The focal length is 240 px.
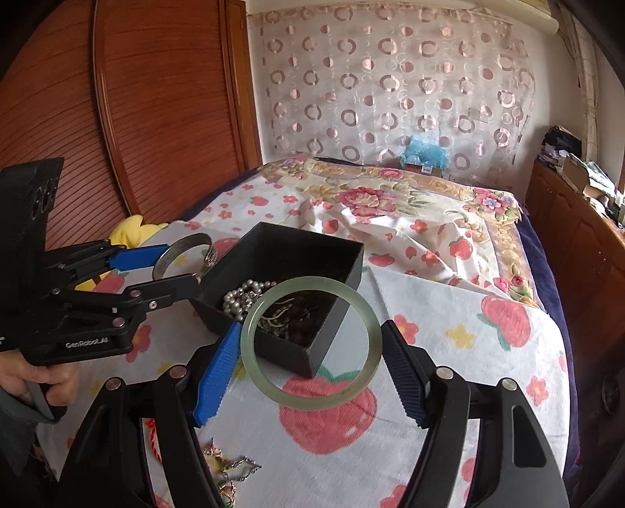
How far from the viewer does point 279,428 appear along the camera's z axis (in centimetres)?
15.8

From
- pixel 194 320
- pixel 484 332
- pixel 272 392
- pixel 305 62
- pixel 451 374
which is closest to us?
pixel 451 374

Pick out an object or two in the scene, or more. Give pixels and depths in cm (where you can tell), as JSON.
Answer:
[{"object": "cuff", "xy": [188, 238]}, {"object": "red cord", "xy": [152, 434]}, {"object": "box", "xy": [313, 235], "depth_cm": 25.3}, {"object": "chain", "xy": [223, 465]}]

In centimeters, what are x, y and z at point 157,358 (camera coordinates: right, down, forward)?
(-16.5, 10.2, 20.5)

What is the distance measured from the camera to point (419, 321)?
22.5 centimetres

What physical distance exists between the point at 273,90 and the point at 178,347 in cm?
223.1

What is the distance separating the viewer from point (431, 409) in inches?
2.38

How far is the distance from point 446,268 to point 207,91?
4.009 ft

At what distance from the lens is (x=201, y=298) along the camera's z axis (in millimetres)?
215

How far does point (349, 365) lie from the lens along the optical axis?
0.650ft

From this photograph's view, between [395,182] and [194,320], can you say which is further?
[395,182]

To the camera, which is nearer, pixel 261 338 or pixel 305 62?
pixel 261 338

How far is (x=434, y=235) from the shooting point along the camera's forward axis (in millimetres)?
743

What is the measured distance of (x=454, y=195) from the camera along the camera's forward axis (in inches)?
39.66

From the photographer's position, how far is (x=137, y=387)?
2.49 inches

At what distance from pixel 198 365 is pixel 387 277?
0.788ft

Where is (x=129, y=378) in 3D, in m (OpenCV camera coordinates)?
(-0.197, 0.125, 0.182)

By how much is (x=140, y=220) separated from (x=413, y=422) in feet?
2.54
